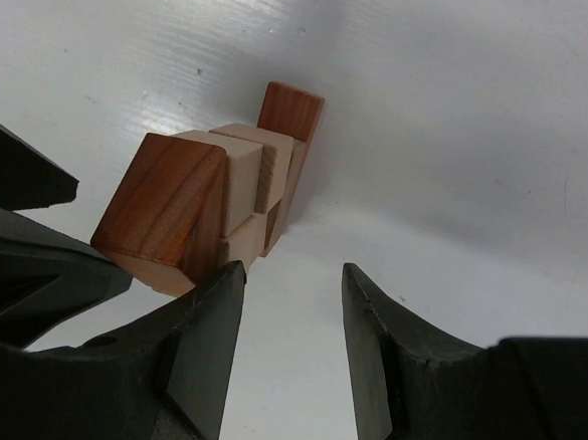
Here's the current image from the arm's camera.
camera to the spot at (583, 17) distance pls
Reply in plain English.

Around 18 cm.

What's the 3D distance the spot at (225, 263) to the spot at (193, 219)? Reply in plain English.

Around 3 cm, point to point.

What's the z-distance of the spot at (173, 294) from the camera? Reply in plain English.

14 cm or so.

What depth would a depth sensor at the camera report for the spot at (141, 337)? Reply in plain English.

Approximately 8 cm.

